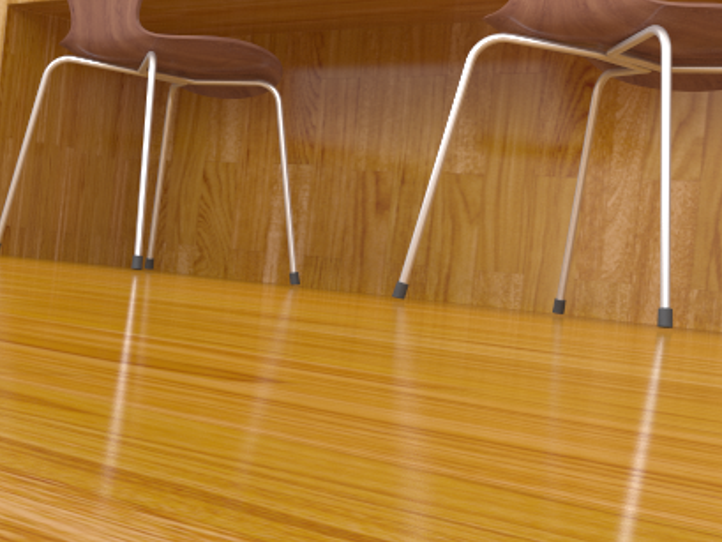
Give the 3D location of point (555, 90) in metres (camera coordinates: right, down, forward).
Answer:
(0.36, -0.34, 2.94)

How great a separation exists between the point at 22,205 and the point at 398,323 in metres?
2.74

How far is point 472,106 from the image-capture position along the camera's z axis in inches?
121

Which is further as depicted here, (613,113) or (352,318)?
(613,113)

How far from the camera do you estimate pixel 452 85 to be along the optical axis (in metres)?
3.11

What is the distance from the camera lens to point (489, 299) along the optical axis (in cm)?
301

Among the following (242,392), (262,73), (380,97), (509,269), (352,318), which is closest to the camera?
(242,392)

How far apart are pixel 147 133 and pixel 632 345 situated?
5.56 ft

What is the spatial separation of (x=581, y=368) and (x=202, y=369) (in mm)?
232

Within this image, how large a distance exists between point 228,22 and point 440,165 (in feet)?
4.53

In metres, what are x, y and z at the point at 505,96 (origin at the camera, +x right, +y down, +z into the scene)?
(0.28, -0.34, 3.02)

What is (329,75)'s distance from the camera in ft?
11.0

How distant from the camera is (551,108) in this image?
2945 millimetres

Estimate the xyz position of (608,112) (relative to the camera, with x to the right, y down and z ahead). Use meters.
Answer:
(0.44, -0.29, 2.86)

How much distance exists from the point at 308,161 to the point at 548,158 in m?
0.63

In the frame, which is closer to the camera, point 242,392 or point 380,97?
point 242,392

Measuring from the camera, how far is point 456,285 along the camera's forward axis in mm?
3068

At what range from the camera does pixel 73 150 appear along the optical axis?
3567 mm

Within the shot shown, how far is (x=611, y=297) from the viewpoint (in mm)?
2826

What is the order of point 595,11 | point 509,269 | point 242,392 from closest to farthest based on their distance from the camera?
point 242,392 < point 595,11 < point 509,269

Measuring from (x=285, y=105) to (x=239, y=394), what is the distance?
3.20 metres

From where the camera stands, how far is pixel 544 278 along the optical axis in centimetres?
293

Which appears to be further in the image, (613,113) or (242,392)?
(613,113)
